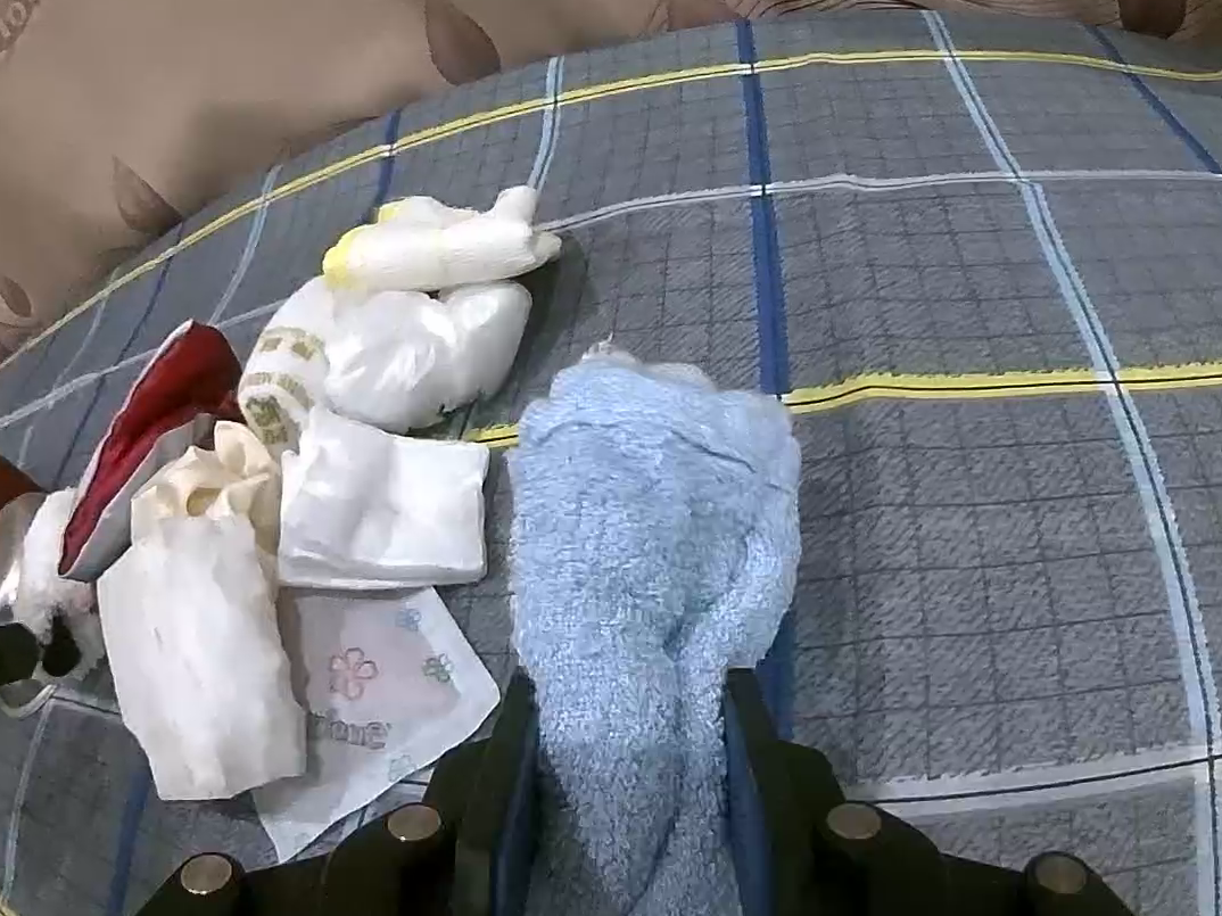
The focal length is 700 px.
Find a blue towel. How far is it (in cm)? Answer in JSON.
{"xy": [653, 558], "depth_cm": 11.5}
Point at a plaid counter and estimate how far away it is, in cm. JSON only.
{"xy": [1148, 535], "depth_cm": 14.3}
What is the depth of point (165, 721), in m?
0.148
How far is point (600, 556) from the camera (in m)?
0.114
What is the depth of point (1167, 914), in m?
0.098
